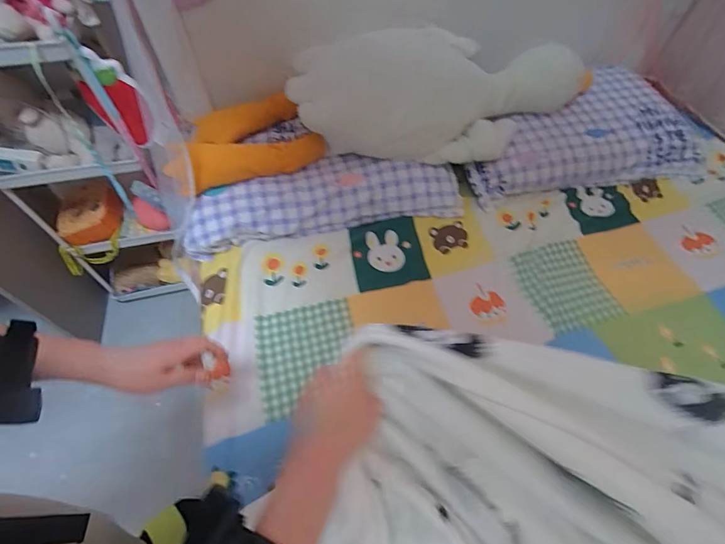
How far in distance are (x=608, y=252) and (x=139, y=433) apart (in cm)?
143.5

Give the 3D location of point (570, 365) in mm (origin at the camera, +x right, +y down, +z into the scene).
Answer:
(234, 106, 416)

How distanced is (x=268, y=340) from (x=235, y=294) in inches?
5.19

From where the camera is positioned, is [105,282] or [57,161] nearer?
[57,161]

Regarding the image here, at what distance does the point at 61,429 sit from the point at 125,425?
0.562 ft

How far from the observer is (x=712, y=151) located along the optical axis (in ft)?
3.629

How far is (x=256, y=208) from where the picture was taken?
85.4cm

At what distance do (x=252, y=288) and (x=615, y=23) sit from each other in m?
1.732

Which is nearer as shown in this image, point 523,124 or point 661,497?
point 661,497

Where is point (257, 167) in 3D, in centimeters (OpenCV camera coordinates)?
(-24.8, -24.6, 87.0)

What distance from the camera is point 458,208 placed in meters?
0.961

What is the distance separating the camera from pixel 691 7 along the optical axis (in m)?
1.288

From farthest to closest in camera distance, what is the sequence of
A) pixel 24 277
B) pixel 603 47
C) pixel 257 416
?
pixel 603 47 → pixel 24 277 → pixel 257 416

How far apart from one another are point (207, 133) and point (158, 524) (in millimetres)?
1069

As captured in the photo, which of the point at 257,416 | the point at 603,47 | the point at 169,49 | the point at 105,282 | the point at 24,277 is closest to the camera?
the point at 257,416

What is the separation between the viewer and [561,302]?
811mm

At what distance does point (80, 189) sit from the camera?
110.4 centimetres

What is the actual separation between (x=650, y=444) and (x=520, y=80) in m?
0.969

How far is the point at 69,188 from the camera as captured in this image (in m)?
1.113

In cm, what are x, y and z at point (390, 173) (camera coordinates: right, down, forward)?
(7.1, -25.2, 94.0)

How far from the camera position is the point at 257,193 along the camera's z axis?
86.1cm

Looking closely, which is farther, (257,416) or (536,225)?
(536,225)

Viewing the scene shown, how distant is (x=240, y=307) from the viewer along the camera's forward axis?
2.561 feet
